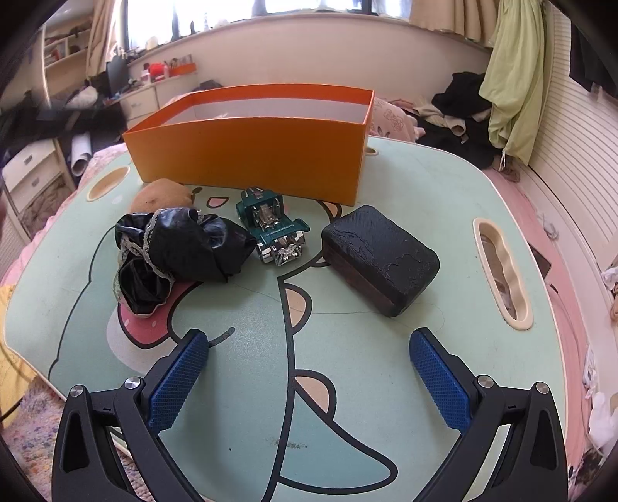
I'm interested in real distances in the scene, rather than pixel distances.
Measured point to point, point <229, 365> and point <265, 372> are 19 mm apart.
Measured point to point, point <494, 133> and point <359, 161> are 959 mm apart.
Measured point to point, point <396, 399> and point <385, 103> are 608 mm apart.
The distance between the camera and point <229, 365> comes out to 106 mm.
